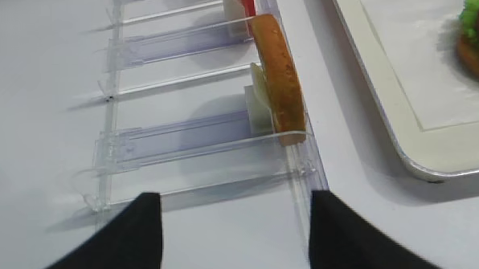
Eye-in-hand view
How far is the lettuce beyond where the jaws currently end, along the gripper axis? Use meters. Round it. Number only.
0.26
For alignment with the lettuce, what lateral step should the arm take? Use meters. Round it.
0.21 to the right
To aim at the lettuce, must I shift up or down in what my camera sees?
up
